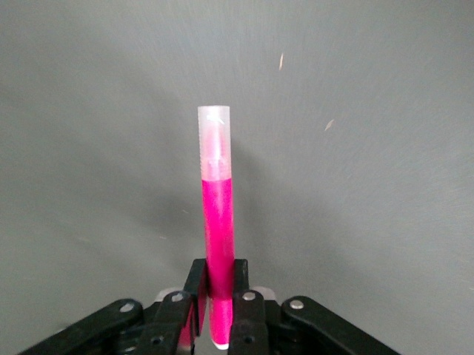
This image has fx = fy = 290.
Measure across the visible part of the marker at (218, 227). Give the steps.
Physical span ≈ 1.4 cm
Endpoints: (204, 228), (232, 227)
Span in pixels = √((232 - 204)² + (228 - 227)²) = 28 px
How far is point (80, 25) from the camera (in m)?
0.202
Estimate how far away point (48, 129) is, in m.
0.218
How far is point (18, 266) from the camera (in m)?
0.243
